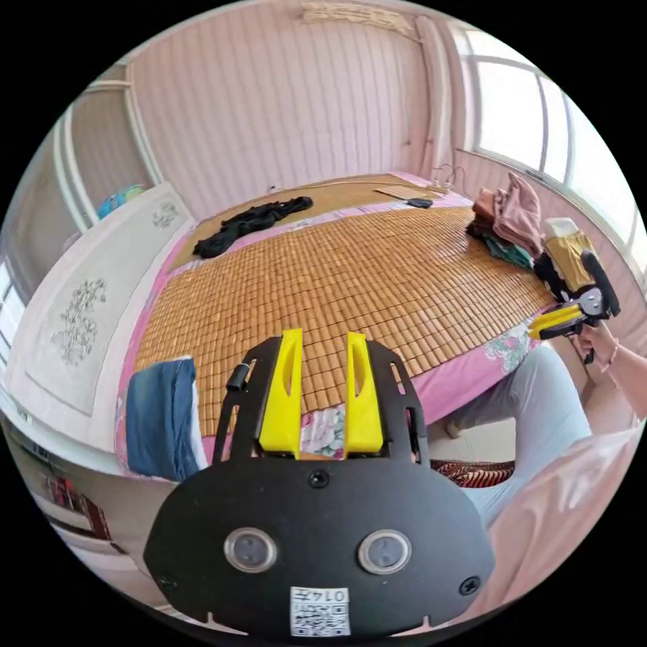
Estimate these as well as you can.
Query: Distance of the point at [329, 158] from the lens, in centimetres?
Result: Maybe 137.0 cm.
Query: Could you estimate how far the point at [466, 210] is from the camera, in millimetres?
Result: Depth: 868 mm.
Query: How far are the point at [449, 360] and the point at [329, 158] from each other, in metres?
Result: ~1.983 m
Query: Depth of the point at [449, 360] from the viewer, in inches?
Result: Its depth is about 15.1 in.
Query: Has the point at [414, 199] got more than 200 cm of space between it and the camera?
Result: No
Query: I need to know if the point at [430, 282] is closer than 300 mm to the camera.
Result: No
